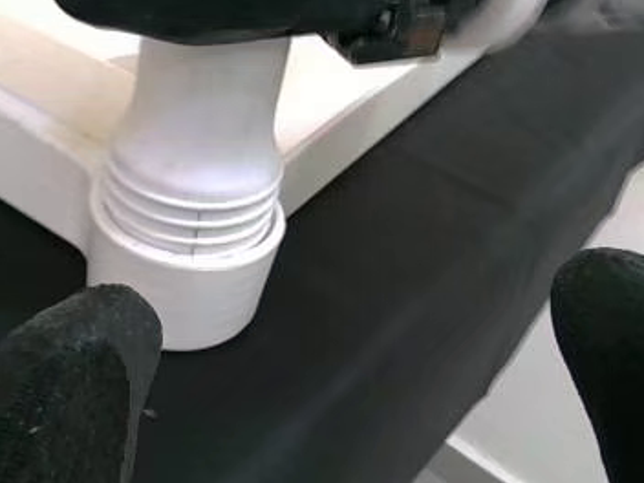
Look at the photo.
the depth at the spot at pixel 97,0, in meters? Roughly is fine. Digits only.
0.13

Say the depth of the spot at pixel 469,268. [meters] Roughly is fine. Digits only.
0.34

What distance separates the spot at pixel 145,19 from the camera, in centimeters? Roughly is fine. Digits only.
13

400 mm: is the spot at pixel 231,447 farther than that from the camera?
No

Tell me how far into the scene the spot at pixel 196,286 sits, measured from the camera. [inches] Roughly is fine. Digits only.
9

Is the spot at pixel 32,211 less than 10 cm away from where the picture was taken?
No

